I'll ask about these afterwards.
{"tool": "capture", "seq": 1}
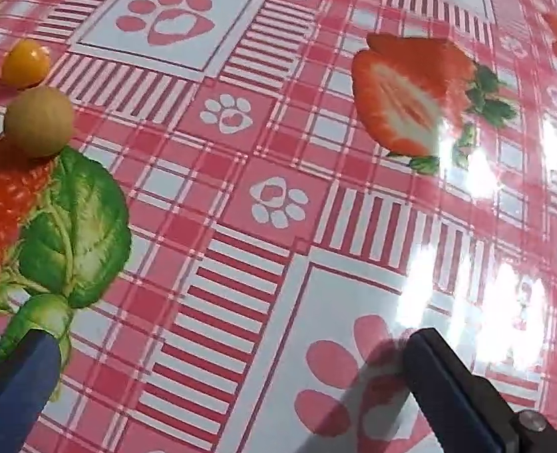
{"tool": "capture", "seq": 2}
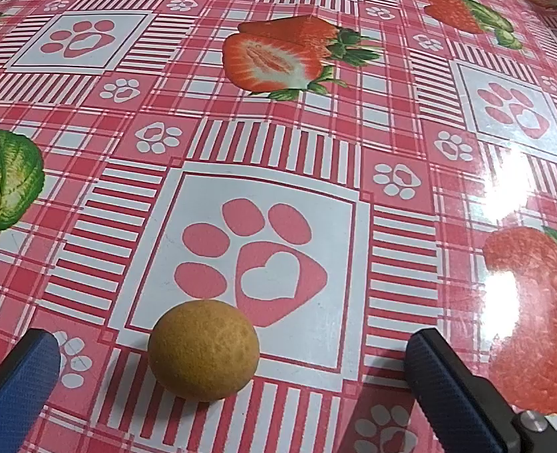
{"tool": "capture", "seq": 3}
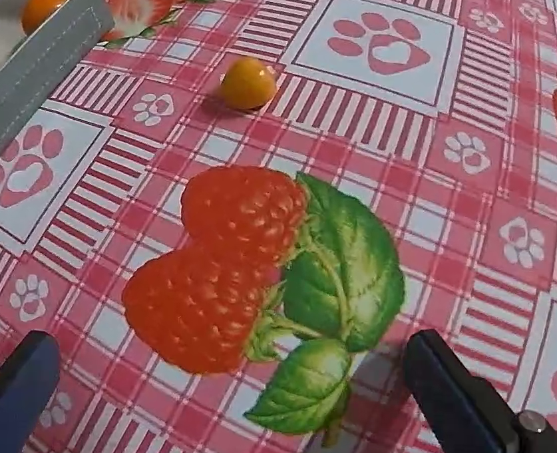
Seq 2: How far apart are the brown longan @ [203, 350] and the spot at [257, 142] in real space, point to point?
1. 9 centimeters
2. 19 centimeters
1
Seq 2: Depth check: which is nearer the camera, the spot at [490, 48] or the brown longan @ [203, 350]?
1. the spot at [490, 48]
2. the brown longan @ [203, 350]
2
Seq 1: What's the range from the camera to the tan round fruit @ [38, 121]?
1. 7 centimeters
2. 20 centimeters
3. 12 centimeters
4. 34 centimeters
3
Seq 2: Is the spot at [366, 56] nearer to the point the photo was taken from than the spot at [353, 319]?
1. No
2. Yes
1
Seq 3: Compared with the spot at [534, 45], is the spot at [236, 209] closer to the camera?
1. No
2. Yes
2
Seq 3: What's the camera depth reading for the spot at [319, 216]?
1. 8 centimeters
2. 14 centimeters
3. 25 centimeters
2
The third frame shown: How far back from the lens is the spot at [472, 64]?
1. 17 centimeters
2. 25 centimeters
1
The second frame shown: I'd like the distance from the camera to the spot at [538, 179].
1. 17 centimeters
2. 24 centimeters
1
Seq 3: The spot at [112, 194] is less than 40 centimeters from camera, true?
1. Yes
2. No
1
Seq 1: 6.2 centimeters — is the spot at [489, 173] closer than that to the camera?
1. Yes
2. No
2
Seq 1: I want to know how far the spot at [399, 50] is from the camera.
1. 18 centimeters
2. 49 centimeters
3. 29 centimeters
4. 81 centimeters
1
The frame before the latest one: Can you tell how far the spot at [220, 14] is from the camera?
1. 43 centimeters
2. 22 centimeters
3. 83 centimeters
2
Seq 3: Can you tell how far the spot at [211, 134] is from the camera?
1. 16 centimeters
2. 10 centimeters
1
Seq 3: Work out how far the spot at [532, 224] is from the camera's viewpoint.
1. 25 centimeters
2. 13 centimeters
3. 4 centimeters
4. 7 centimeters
2
